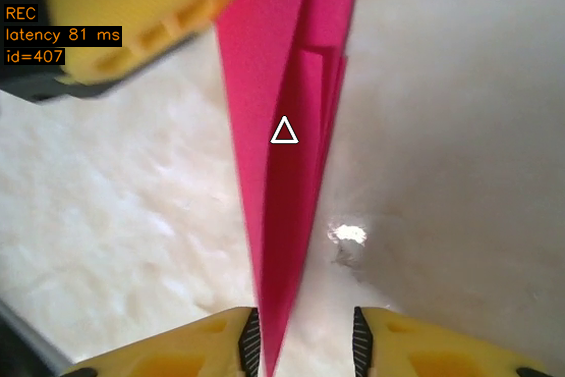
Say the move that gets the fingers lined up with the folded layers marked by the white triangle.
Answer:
0.6 centimeters to the left, 3.6 centimeters up
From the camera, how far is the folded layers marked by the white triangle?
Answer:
approx. 10.8 centimeters
